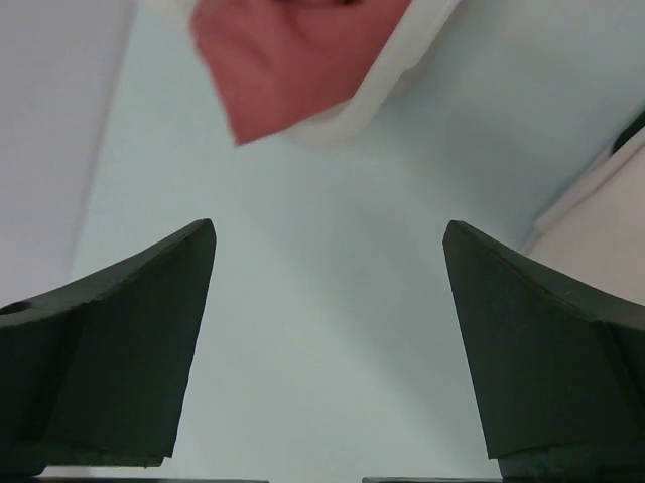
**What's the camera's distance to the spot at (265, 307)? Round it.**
Close to 39 cm.

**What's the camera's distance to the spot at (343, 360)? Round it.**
Close to 33 cm.

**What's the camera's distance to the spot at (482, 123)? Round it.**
Close to 26 cm.

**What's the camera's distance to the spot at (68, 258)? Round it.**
Close to 58 cm.

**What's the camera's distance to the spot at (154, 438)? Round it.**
Close to 11 cm.

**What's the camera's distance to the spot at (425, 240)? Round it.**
Close to 29 cm.

